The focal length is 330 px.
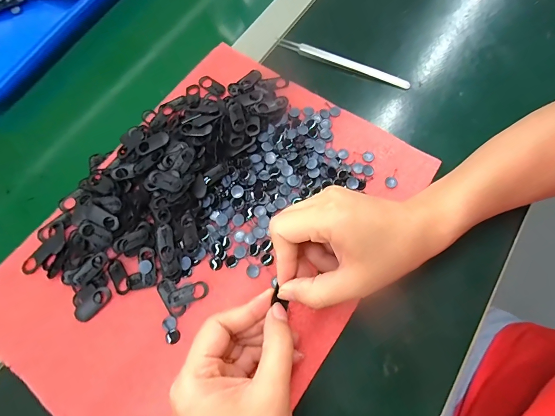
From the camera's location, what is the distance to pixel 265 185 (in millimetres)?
296

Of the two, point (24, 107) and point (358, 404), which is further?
point (24, 107)

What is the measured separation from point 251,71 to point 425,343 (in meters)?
0.299

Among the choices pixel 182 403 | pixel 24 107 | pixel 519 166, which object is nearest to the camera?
pixel 182 403

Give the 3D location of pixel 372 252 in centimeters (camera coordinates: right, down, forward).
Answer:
(6.0, 2.7, 20.6)

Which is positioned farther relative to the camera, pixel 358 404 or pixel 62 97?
pixel 62 97

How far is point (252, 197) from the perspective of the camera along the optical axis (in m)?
0.295

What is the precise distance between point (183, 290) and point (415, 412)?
0.199 meters

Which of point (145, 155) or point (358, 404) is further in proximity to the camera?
point (145, 155)

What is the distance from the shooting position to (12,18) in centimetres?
41.8

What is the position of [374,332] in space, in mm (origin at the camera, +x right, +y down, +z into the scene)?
(77, 97, 264)

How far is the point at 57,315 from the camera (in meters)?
0.283

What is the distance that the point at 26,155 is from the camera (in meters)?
0.649

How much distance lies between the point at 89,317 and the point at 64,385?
49 millimetres

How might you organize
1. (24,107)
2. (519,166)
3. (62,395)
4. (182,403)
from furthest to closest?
1. (24,107)
2. (62,395)
3. (519,166)
4. (182,403)

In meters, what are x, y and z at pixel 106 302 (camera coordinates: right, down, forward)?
(-0.137, 0.075, 0.283)

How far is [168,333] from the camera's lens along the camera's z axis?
27.4 cm

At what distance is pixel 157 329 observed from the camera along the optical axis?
0.274m

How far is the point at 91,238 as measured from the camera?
293 mm

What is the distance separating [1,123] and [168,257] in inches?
20.81

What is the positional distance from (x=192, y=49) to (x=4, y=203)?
49.2cm

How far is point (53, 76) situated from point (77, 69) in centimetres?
4.6

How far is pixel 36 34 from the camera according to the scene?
410 millimetres
